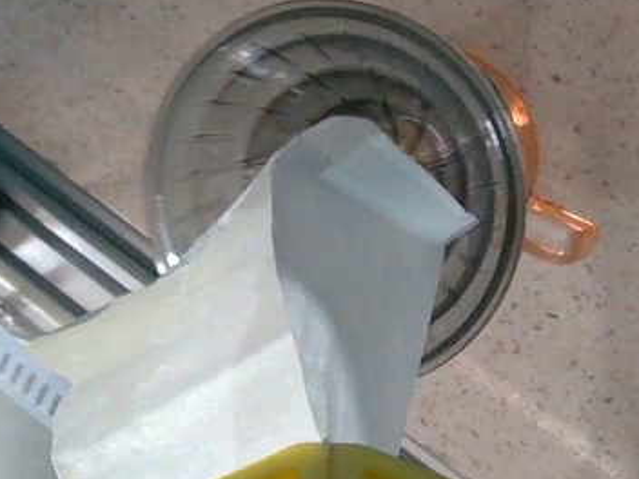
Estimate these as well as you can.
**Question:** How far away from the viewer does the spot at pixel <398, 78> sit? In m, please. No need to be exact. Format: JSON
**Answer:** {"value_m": 0.19}

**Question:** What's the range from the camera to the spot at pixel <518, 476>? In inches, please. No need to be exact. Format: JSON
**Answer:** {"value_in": 14}

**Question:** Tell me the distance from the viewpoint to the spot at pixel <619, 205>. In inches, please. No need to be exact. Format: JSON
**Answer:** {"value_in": 13}

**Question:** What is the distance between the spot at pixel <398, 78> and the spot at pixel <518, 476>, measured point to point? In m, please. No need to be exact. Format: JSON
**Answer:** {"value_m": 0.25}

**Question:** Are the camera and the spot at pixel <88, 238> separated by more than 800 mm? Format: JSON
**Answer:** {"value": false}

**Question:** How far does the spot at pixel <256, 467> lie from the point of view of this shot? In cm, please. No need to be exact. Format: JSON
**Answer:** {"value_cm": 8}

